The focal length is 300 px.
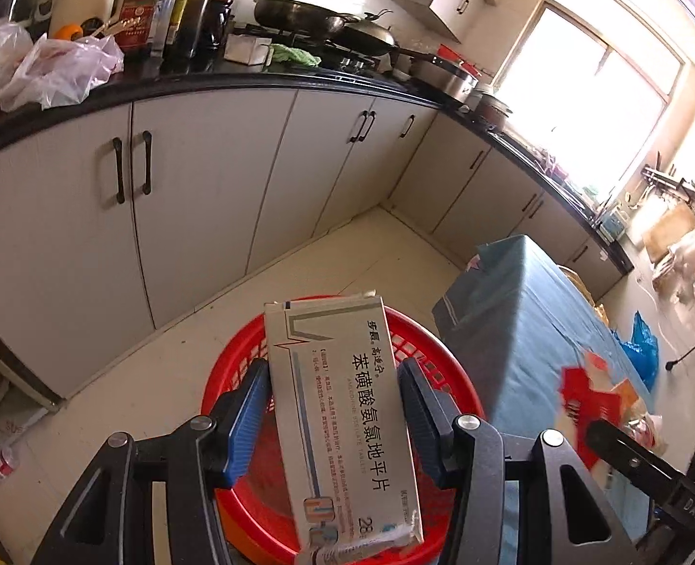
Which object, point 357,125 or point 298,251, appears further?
point 298,251

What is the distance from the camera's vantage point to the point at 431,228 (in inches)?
68.76

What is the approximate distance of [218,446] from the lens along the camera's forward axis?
70 millimetres

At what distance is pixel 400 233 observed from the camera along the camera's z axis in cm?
172.6

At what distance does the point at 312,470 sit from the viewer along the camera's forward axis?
9.8cm

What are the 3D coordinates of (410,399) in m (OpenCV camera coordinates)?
(0.023, 0.042, 0.100)

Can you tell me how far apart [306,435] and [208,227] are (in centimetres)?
69.8

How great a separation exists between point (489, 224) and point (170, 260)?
60.88 inches

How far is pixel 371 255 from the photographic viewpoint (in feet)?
4.852

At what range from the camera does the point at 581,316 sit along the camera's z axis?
0.475m

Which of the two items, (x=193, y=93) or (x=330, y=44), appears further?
(x=330, y=44)

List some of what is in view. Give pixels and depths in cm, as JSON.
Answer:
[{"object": "flat grey-white cardboard medicine box", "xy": [342, 416], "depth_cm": 10.7}, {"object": "round red plastic basket", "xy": [236, 367], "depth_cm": 16.6}]

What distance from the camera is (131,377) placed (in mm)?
674

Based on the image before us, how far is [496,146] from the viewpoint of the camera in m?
1.316

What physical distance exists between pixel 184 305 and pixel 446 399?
899mm

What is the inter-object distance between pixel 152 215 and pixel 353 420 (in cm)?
58.8

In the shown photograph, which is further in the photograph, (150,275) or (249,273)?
(249,273)

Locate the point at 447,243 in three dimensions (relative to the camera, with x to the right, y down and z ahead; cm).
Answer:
(60.6, -24.0, 172.7)
